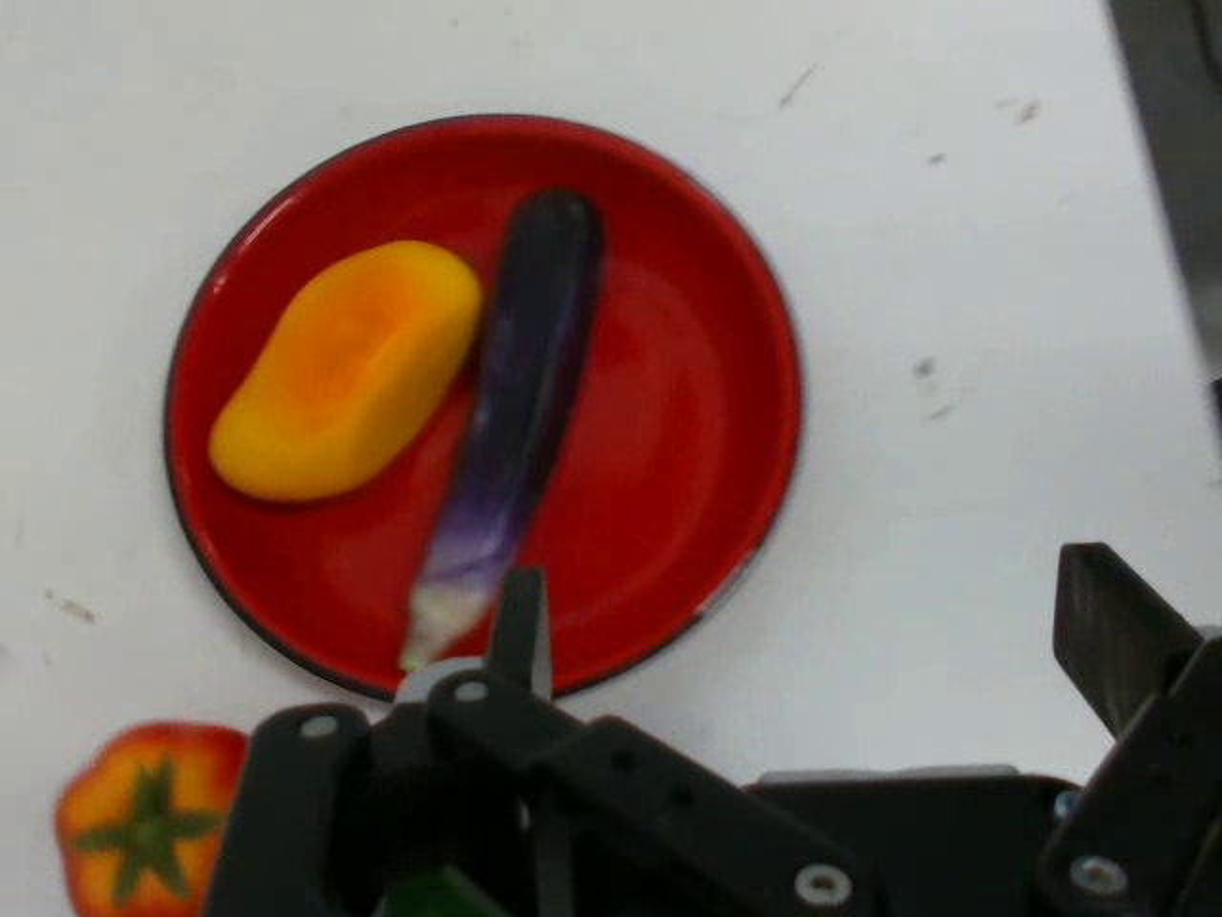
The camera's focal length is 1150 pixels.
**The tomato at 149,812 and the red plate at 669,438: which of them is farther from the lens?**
red plate

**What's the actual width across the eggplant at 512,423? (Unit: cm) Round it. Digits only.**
3

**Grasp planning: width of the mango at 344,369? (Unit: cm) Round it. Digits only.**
6

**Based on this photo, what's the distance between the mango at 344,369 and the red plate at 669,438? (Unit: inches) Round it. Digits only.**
5

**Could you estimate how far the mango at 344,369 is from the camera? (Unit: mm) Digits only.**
415

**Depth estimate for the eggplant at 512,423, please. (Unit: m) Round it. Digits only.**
0.42

